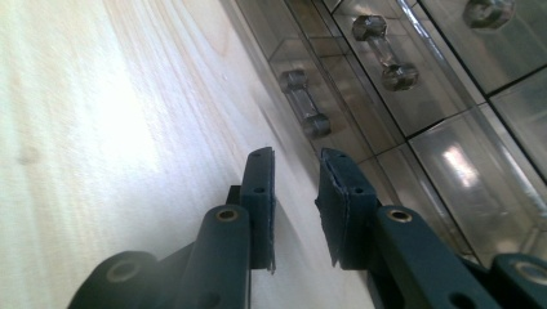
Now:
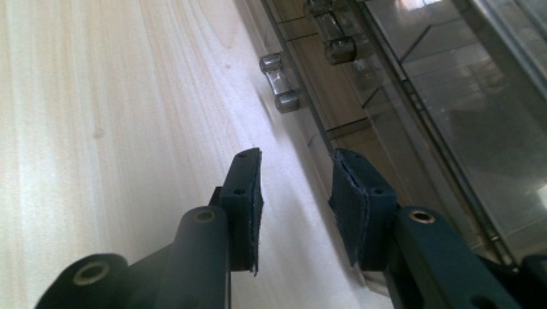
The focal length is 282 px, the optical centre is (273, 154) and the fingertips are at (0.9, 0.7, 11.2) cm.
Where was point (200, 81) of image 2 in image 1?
[192, 90]
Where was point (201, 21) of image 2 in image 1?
[186, 18]
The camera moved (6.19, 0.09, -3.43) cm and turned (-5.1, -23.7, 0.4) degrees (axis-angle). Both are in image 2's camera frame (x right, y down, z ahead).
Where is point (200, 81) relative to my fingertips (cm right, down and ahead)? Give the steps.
Match in image 1: (192, 90)
Lens distortion: small
Corrected for the turn = (192, 90) rotated by (5.1, 23.7, -0.4) degrees = (310, 65)
Disparity in x = 310 − 200 = 110 px
Pixels from centre = 310 − 273 = 37 px
Depth = (focal length × move right − pixels from centre × move ahead) ÷ disparity = (282 × 6.19 − 37 × (-3.43)) ÷ 110 = (1745.58 − (-126.91)) ÷ 110 = 1872.49 ÷ 110 = 17.0 cm
Right of the camera = (x − centre x) × depth ÷ focal length = (200 − 273) × 17.0 ÷ 282 = -4.4 cm
Down from the camera = (y − centre y) × depth ÷ focal length = (81 − 154) × 17.0 ÷ 282 = -4.4 cm
From the fingertips = (right, down, depth) − fingertips = (-4.4, -4.4, 17.0) − (0.9, 0.7, 11.2) = (-5.3, -5.1, 5.8) cm
Is that point where the fingertips would close? no
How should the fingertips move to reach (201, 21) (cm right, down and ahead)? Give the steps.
Match in image 1: (186, 18)
Lens distortion: small
Corrected for the turn = (186, 18) rotated by (5.1, 23.7, -0.4) degrees = (303, -8)
Disparity in x = 303 − 201 = 102 px
Pixels from centre = 303 − 273 = 30 px
Depth = (focal length × move right − pixels from centre × move ahead) ÷ disparity = (282 × 6.19 − 30 × (-3.43)) ÷ 102 = (1745.58 − (-102.9)) ÷ 102 = 1848.48 ÷ 102 = 18.1 cm
Right of the camera = (x − centre x) × depth ÷ focal length = (201 − 273) × 18.1 ÷ 282 = -4.6 cm
Down from the camera = (y − centre y) × depth ÷ focal length = (21 − 154) × 18.1 ÷ 282 = -8.5 cm
From the fingertips = (right, down, depth) − fingertips = (-4.6, -8.5, 18.1) − (0.9, 0.7, 11.2) = (-5.5, -9.2, 6.9) cm
Is that point where the fingertips would close? no
